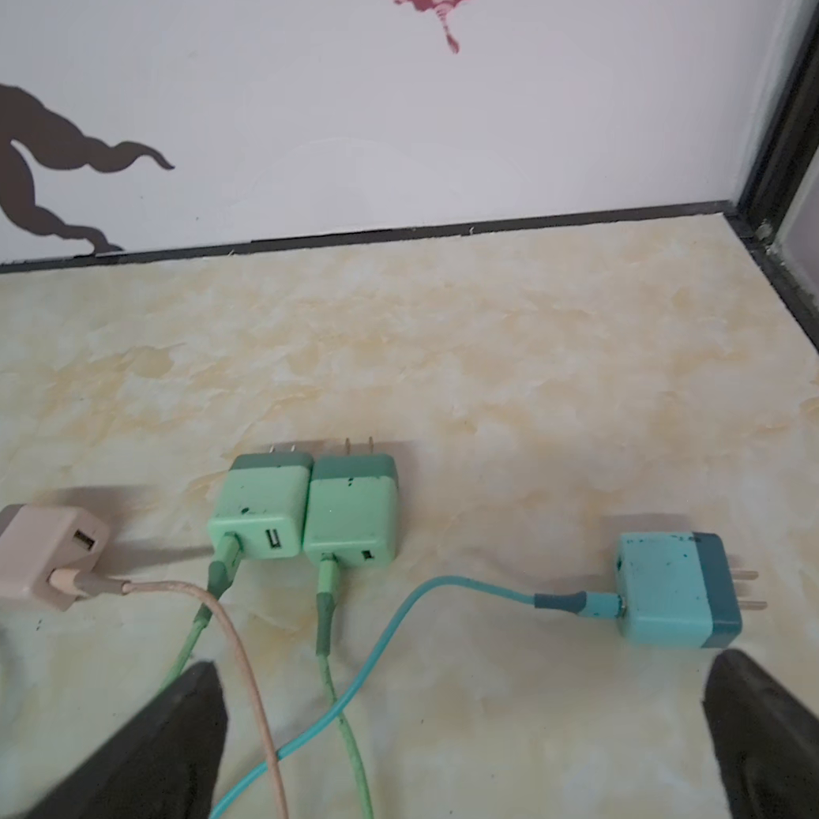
The lateral shift required before the jaws line up with the beige plug located at (42, 539) is 18.9 centimeters left.
From the lens, the beige plug located at (42, 539) is about 24.0 centimeters away.
